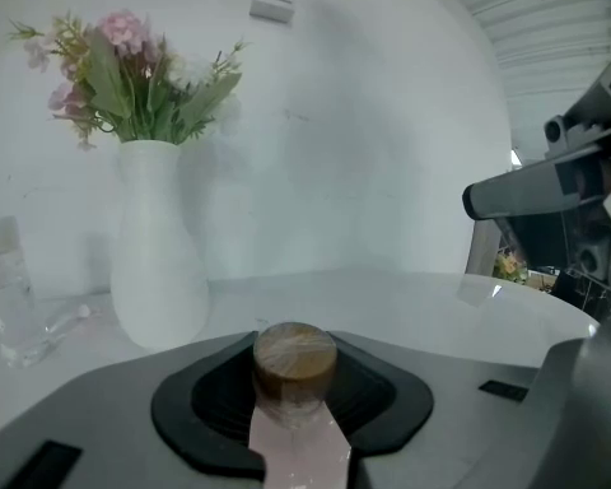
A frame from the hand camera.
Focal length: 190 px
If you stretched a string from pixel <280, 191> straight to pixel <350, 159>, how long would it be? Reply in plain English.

Roughly 7.1in.

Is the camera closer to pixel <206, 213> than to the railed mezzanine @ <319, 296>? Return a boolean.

I can't tell, because I don't see any railed mezzanine.

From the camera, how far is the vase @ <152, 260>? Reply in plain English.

Depth: 5.5in.

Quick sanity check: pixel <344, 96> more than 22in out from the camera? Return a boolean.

false

